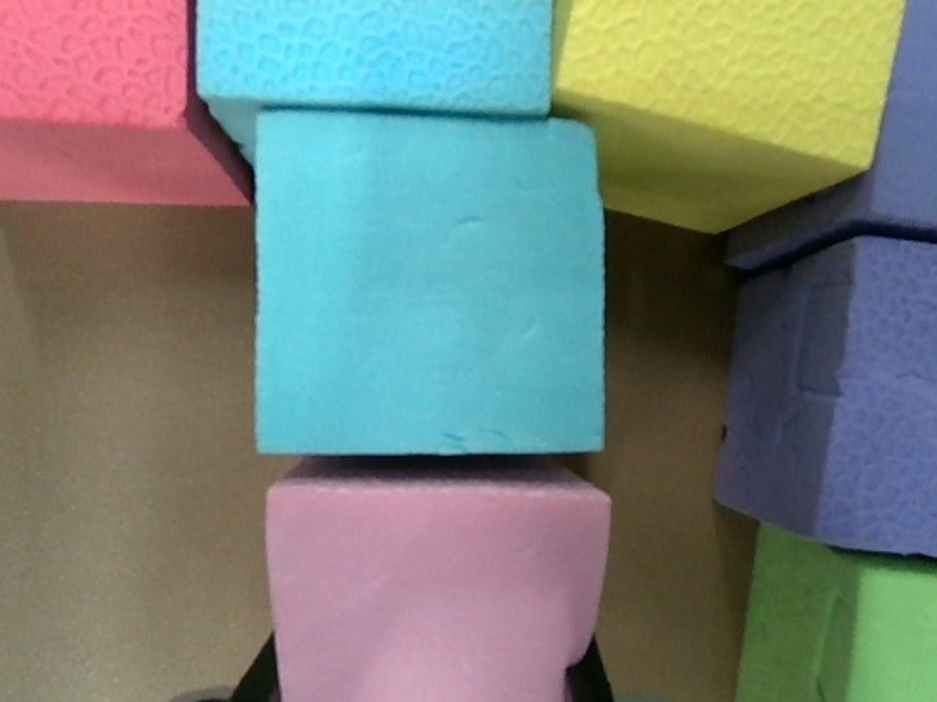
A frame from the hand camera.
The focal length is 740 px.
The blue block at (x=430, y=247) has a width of 2.3 inches.
